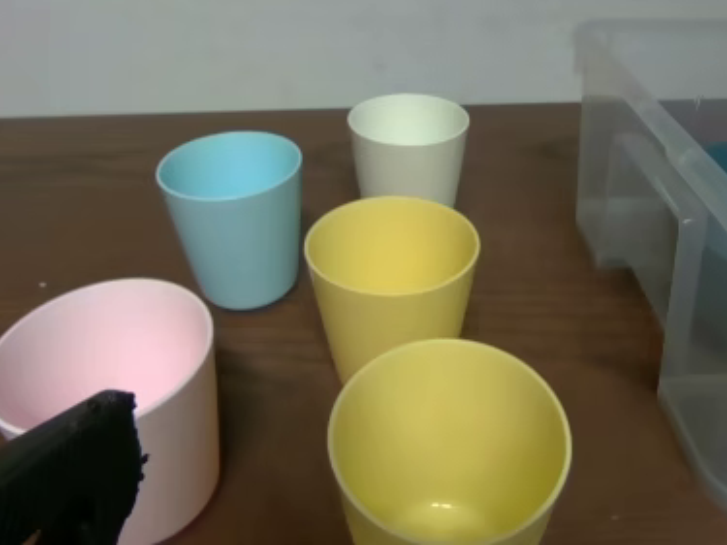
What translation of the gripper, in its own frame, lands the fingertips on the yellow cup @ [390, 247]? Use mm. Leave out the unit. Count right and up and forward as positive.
[-18, -90, 203]
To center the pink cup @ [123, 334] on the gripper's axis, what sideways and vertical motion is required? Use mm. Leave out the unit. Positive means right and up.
[-125, -93]
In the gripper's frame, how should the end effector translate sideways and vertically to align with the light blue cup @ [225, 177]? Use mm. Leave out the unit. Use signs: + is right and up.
[-116, -78]
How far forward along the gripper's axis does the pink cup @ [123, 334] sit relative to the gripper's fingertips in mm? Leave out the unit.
136
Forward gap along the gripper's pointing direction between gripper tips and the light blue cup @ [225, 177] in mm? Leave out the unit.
260
